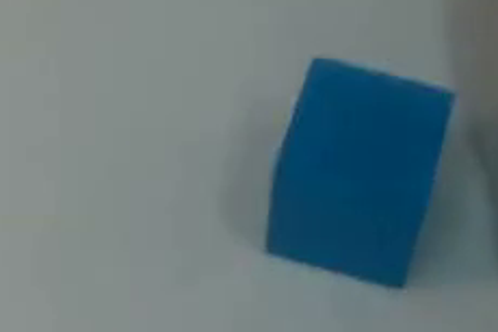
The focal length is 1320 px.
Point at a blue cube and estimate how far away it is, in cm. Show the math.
Pixel: (358, 174)
Edge pixels: (328, 269), (383, 73)
Size in the image = √((383 - 328)² + (269 - 73)²) = 204 px
True size ≈ 6.8 cm
Distance from the camera = focal length · true size / size in the image = 1320 · 6.8 / 204 = 44.0 cm
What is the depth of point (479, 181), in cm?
47.5
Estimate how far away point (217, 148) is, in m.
0.474
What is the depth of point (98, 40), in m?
0.496
